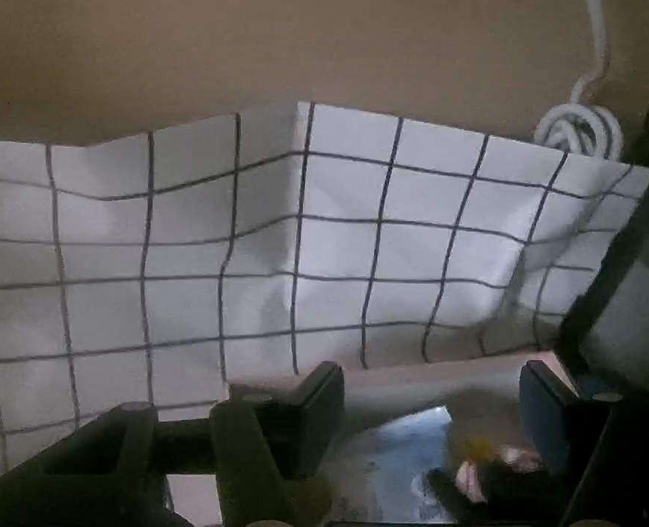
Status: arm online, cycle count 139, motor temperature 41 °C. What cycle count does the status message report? 139 cycles
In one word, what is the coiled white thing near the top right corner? Cord
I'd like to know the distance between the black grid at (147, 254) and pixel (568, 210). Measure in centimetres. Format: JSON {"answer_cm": 24}
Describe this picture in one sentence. A dark gripper hovers over an open container holding a shiny clear or bluish packet and other small items, beside a white sheet with dark grid lines and a coiled white cord on a brownish surface.
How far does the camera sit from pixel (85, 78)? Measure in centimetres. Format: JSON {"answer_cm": 24}
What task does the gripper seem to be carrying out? It seems to be reaching into an open container to pick up something inside.
